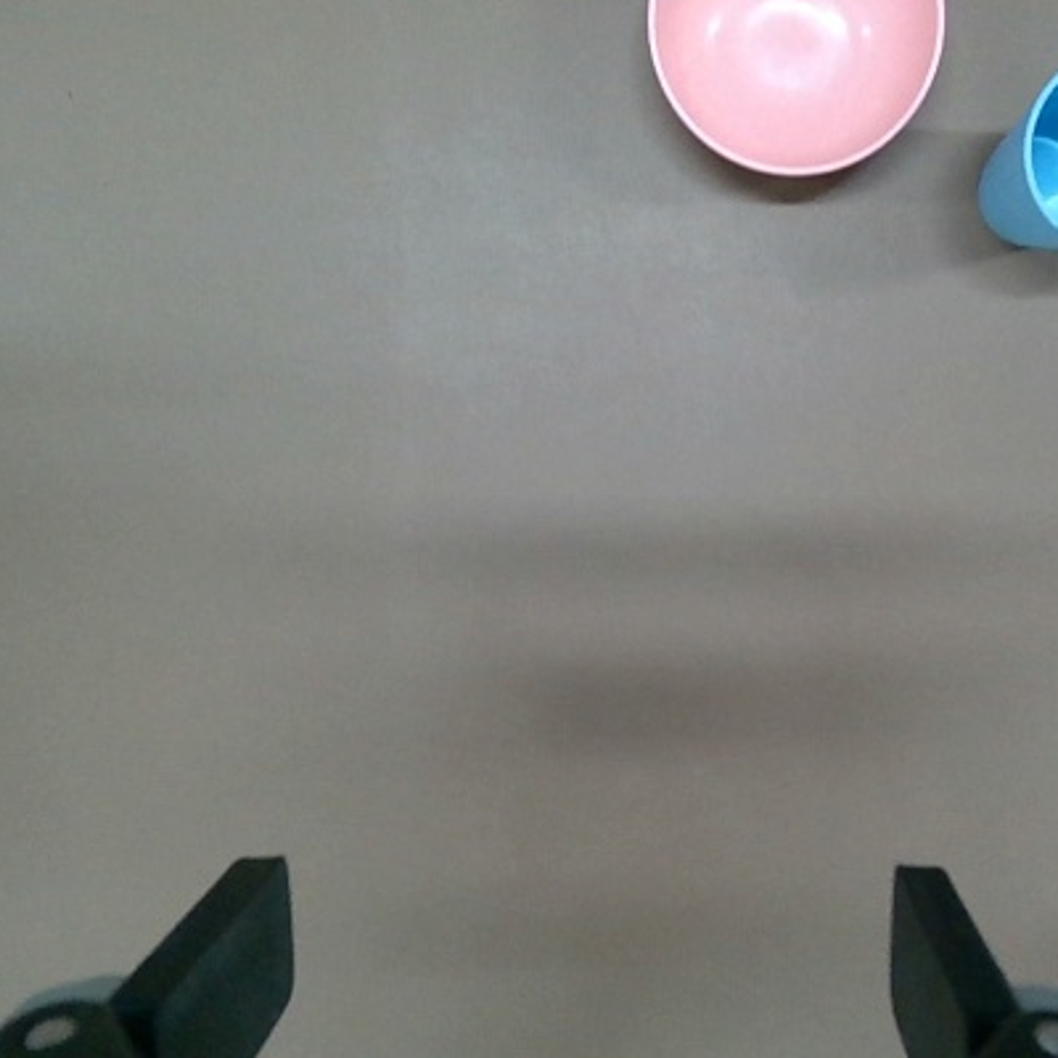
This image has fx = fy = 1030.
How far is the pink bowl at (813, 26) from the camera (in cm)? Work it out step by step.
True size: about 13.5 cm
Edges: (649, 26), (942, 26)
Size in the image = 942 - 649 = 293 px
Distance = focal length * true size / size in the image = 1030 * 13.5 / 293 = 47.5 cm
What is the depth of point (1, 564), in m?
0.546
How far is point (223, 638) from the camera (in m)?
0.554
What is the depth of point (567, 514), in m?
0.547
